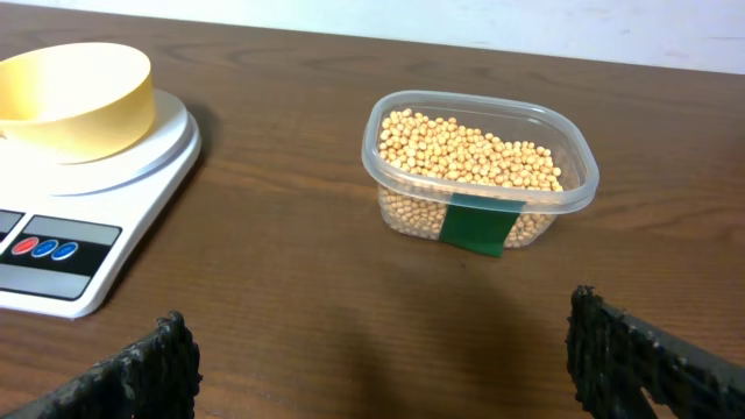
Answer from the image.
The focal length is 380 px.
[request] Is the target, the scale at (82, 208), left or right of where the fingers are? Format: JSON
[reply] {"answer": "left"}
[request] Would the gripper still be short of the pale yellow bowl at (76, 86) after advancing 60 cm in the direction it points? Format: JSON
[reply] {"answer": false}
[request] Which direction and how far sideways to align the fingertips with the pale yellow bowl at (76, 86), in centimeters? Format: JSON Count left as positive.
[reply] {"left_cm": 25.6}
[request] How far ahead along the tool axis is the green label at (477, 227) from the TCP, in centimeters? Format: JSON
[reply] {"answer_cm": 16.4}
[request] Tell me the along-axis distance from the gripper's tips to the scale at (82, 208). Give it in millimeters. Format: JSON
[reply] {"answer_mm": 172}
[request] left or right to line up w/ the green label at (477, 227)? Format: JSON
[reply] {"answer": "right"}
